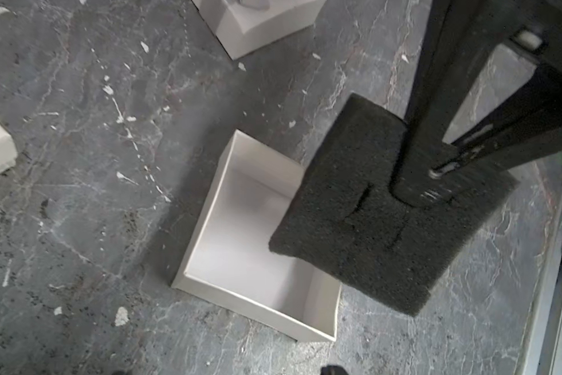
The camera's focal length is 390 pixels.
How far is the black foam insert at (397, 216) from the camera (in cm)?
14.3
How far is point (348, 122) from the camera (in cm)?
13.6
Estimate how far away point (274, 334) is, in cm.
19.5
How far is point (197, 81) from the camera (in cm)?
23.7
